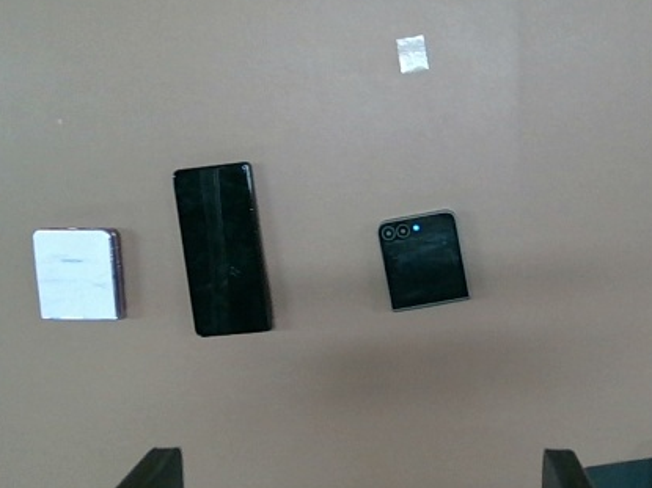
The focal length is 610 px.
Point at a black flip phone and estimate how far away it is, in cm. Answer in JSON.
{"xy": [217, 207], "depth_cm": 55.4}
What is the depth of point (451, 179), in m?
0.547
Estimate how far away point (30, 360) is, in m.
0.592
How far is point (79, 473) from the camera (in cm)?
60.8
